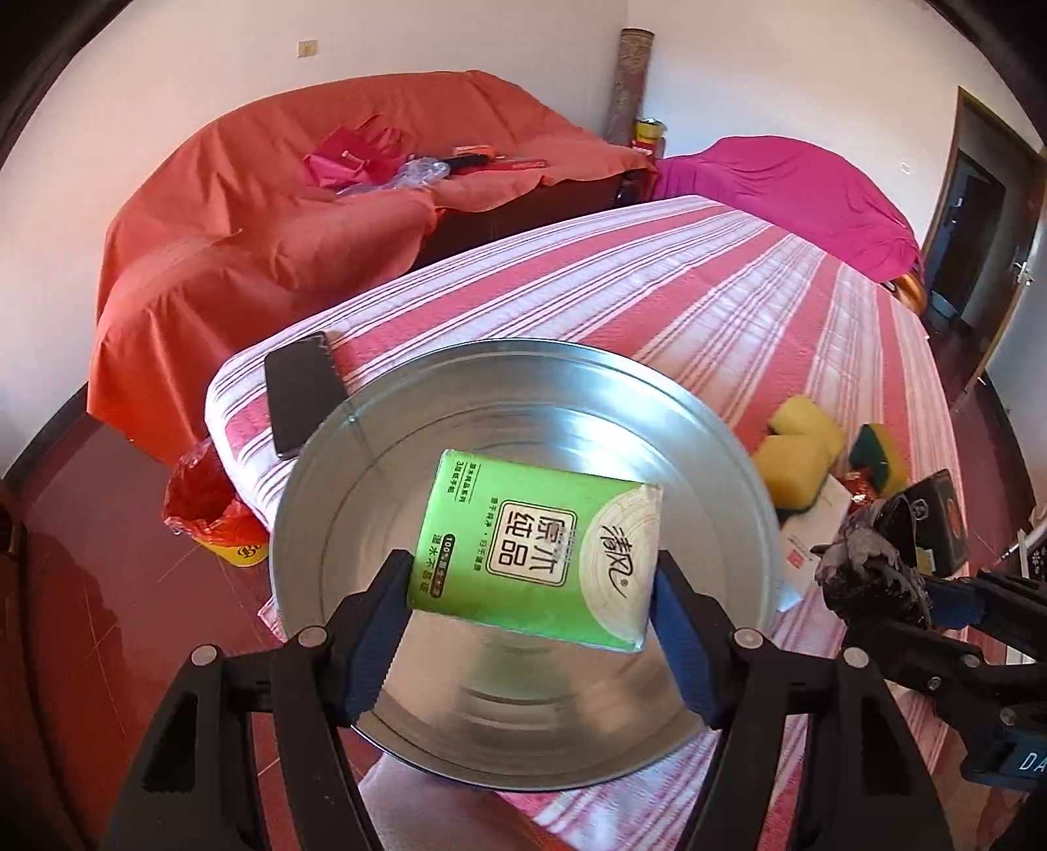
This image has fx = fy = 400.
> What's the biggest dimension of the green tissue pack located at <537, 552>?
2.6 inches
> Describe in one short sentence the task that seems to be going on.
The gripper is holding a green tissue pack over a metal basin, either putting it in or taking it out.
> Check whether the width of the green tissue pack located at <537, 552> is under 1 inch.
no
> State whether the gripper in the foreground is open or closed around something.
Closed around an object
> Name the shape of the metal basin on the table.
Round
